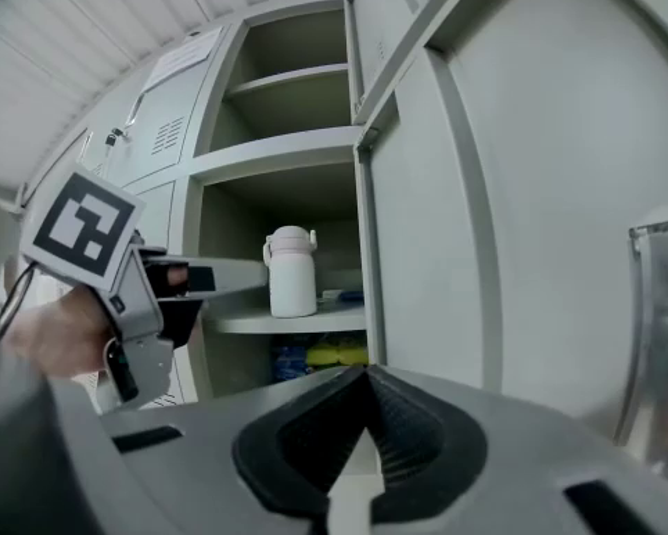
farther one between the surface at x=367, y=323 and the cup at x=290, y=272 = the cup at x=290, y=272
range offset the surface at x=419, y=298 behind the surface at x=528, y=135 = 0.085 meters
distance the surface at x=419, y=298 to the cup at x=290, y=272 = 0.200 meters
front-most of the surface at x=341, y=349, the surface at x=496, y=115 = the surface at x=496, y=115
range to the surface at x=520, y=258 = 0.070 meters
depth to the surface at x=445, y=354 = 0.109 meters
